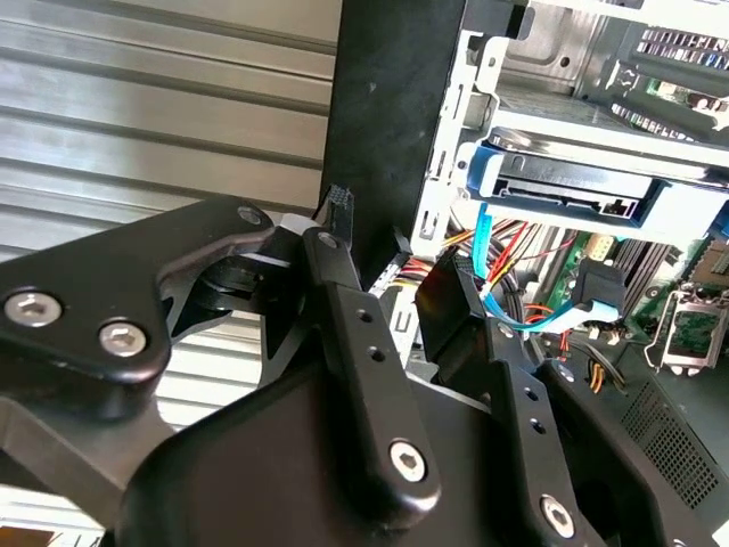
Of point (517, 221) and point (424, 472), which has the smaller depth? -> point (424, 472)
How far back from the lens is point (524, 496)? -> 2.7 inches
Point (601, 197) vs point (204, 98): is the first one farther from the camera? (Y/N) -> N
